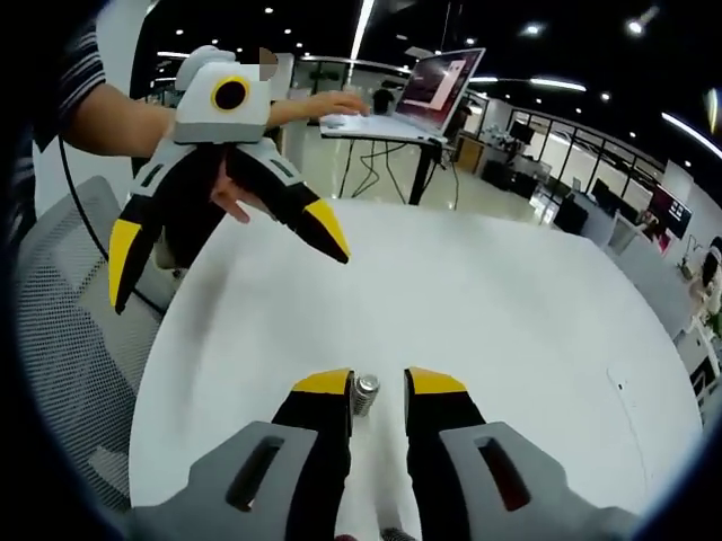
Compute the depth of pixel (470,391) in camera coordinates. In cm, please. Answer: 18.8 cm.
Tell me whether pixel (431,198) is closer to the camera than pixel (184,278). Answer: Nope.
Give the depth of pixel (413,344) relative to the camera. In cm, please. Answer: 22.7 cm.
How far away does pixel (397,74) sit from the point where this was shot in cm? Answer: 414.9 cm.
What's the range from the camera to pixel (207,428) in cm? Answer: 12.0 cm.
Estimate depth: pixel (517,211). In cm, please. Answer: 337.6 cm.
Compute the norm of the vector from pixel (470,391) to pixel (517,211). In cm, please. Answer: 408.8 cm.
What distance is there between pixel (397,74) and pixel (413,344) in cm? Answer: 599.0 cm.
